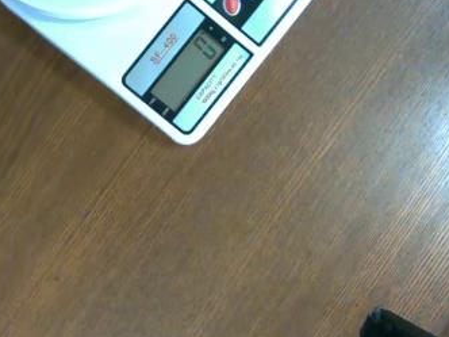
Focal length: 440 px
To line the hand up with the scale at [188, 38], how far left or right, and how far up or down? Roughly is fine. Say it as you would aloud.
Right by two centimetres / up by three centimetres.
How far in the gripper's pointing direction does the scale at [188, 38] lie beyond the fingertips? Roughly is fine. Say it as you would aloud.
Twenty-two centimetres.
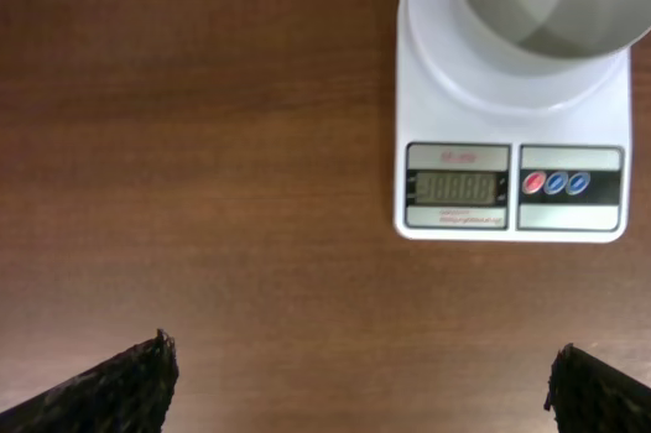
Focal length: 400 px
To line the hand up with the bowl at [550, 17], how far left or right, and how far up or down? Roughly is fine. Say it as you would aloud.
Right by eleven centimetres / up by eight centimetres.
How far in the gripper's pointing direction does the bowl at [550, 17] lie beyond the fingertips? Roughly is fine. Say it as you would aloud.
Twenty-one centimetres.
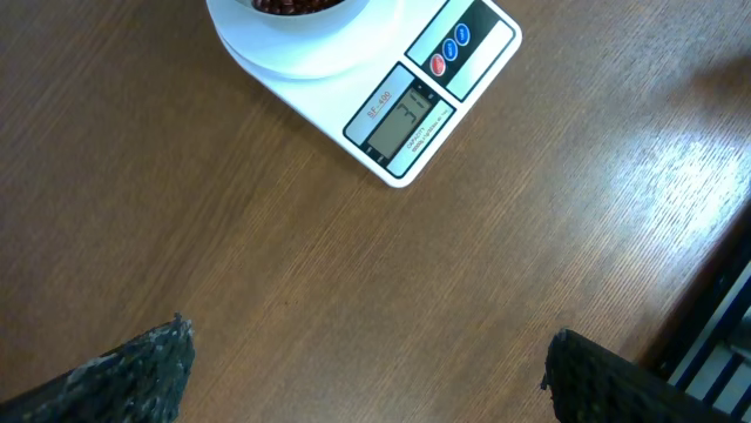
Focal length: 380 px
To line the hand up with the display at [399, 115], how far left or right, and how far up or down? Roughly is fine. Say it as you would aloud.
Right by two centimetres / up by one centimetre.
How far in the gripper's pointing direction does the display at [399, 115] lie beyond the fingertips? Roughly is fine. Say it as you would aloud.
Twenty-one centimetres.
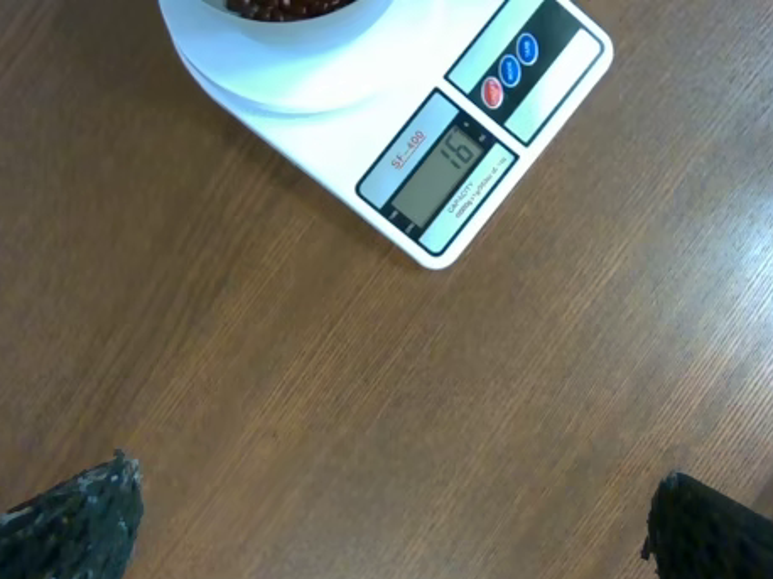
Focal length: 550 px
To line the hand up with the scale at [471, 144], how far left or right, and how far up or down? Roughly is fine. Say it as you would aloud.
Right by four centimetres / up by two centimetres.
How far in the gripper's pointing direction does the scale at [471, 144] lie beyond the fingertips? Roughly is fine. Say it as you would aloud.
Twenty-two centimetres.
